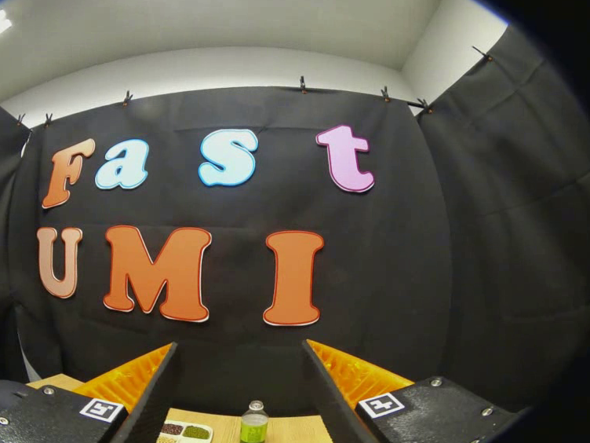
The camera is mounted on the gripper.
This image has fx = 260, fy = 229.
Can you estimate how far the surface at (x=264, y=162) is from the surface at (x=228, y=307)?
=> 48.8 cm
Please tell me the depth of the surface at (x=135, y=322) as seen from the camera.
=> 56.2 cm
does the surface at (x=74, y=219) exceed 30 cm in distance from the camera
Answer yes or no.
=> yes
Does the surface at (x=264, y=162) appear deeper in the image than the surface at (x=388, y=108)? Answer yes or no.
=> no
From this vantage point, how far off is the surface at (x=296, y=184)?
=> 73.7 cm
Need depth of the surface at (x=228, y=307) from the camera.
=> 61.6 cm
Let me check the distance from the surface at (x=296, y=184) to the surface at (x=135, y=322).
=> 67.3 cm
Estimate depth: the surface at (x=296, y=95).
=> 88.0 cm
